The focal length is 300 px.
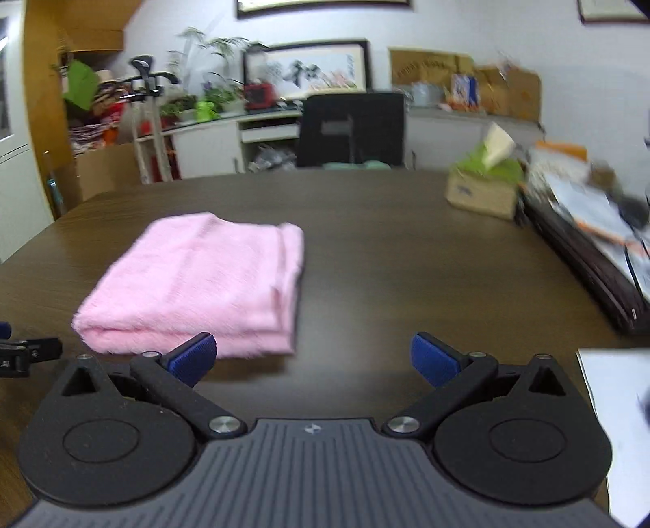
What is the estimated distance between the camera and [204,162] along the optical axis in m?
1.551

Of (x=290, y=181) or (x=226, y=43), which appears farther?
(x=226, y=43)

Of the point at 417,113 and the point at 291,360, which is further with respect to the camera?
the point at 417,113

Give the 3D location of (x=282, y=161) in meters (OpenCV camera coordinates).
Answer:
(-0.184, -0.562, 1.547)

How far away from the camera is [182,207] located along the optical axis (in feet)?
1.453

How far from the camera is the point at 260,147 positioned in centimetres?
158.8

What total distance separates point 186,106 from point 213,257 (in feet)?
5.903

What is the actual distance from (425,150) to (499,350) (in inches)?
57.57

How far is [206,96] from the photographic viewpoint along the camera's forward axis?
1.482 metres

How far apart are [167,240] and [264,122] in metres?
1.410

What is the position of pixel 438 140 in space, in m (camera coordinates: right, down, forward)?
(0.623, -0.642, 1.362)

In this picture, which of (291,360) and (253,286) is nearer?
(291,360)

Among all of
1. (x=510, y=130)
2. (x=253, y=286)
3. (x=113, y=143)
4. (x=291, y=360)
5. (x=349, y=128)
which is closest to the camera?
(x=291, y=360)

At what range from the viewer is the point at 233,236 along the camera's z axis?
10.99 inches

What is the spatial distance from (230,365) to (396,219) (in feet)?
0.831

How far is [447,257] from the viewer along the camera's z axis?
27.2 centimetres

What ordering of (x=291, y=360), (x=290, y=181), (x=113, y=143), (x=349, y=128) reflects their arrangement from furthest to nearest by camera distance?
1. (x=113, y=143)
2. (x=349, y=128)
3. (x=290, y=181)
4. (x=291, y=360)

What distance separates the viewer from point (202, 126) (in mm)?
1424

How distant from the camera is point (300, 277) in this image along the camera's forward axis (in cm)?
26.2

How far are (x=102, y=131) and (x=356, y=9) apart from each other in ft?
6.425

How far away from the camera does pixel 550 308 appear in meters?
0.196

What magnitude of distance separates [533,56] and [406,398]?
6.518 feet

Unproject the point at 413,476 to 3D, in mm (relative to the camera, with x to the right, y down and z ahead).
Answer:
(18, 38, 43)
